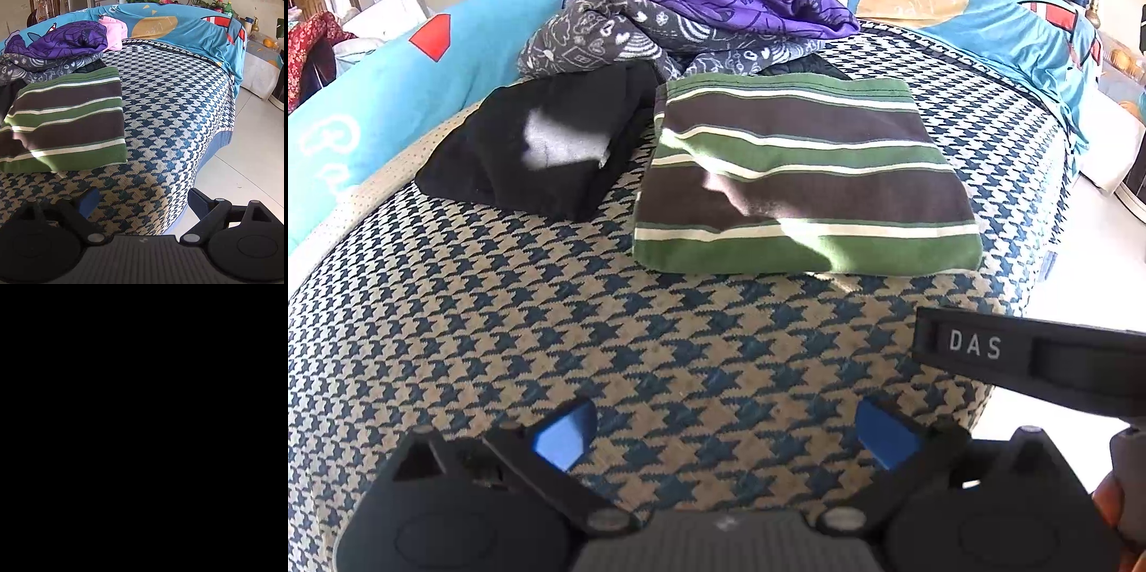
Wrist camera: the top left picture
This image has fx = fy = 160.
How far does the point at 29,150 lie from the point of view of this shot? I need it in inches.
7
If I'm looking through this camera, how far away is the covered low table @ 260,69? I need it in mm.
903
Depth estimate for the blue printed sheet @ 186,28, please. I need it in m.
0.39
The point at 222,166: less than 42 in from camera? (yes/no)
Yes
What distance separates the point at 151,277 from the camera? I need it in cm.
4
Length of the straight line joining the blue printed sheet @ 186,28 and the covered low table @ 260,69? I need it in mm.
940
